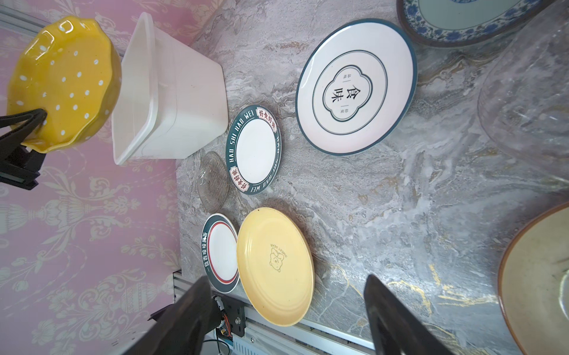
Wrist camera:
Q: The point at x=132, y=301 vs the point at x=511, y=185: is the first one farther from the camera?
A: yes
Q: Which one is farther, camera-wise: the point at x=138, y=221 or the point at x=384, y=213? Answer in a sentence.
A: It would be the point at x=138, y=221.
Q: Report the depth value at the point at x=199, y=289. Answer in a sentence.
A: I'd estimate 0.084m.
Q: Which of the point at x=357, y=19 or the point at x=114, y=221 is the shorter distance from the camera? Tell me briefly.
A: The point at x=357, y=19, by the look of it.
